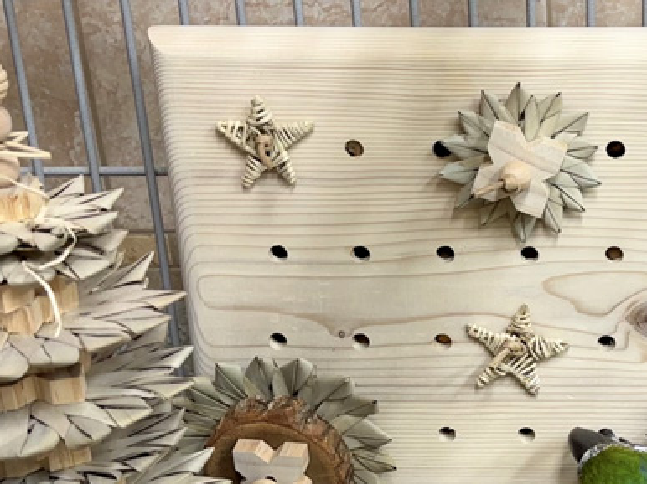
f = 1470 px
Compute the depth of the wooden board in camera coordinates. (in m) 0.819 meters, roughly.
In three-dimensional space, how far apart are the woven seagrass star at (515, 350) and the wooden board at (491, 262)? (in m) Approximately 0.052 meters.
The woven seagrass star at (515, 350) — depth? (in m) It's about 0.828 meters away.
The spot at (621, 272): more than 2 meters from the lens or not? (Y/N) N
How far does the camera sit from the spot at (233, 325)? (in m) About 0.840 meters.
